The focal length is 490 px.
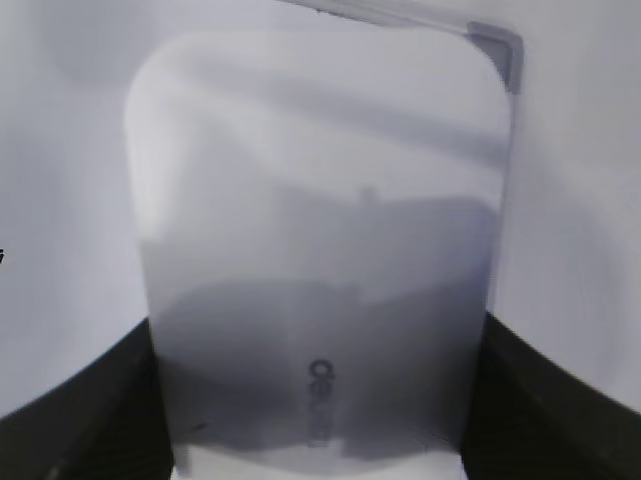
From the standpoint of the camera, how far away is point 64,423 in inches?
2.72

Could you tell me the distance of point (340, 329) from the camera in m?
0.092

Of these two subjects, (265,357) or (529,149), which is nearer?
(265,357)

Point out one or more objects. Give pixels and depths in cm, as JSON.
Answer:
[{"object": "eraser", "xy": [322, 250], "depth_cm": 8.7}]

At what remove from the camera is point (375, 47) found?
0.079 metres

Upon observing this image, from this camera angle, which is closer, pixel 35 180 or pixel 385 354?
pixel 385 354

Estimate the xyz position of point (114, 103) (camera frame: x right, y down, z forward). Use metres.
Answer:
(-0.140, -0.080, 0.334)

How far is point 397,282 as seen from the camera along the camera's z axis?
0.090 metres

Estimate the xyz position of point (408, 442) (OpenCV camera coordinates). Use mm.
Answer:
(18, 45, 102)

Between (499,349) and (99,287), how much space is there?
0.293 m

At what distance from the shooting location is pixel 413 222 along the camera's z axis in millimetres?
87

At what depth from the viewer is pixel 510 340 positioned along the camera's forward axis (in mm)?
94

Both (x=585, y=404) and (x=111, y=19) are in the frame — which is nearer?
(x=585, y=404)

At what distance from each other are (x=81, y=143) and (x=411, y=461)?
0.304m

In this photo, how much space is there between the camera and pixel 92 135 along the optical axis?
32.9 cm

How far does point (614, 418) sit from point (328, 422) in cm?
5.1

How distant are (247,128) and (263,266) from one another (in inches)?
0.96

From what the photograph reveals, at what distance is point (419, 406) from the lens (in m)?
0.099
